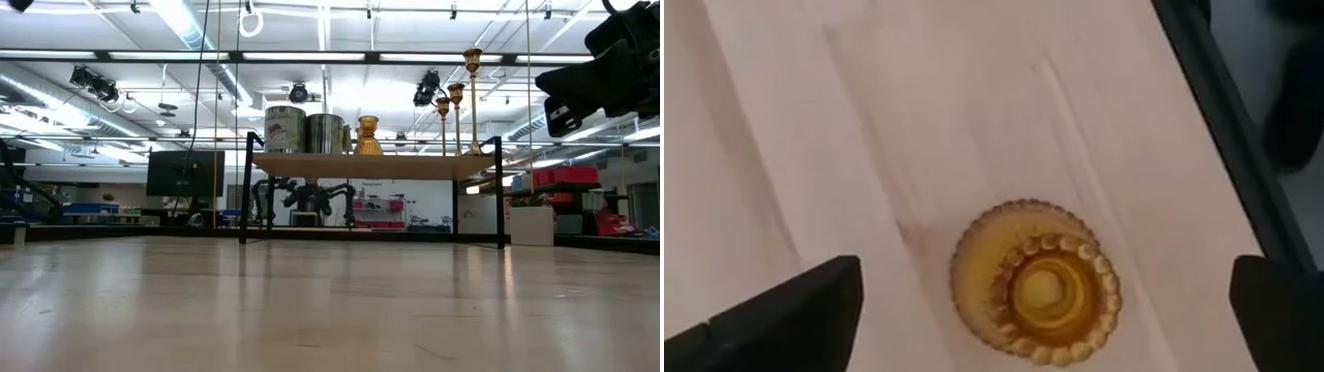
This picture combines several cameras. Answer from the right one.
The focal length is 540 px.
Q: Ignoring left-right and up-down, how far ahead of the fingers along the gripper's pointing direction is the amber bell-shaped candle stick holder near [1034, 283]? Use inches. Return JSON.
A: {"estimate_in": 1.8}
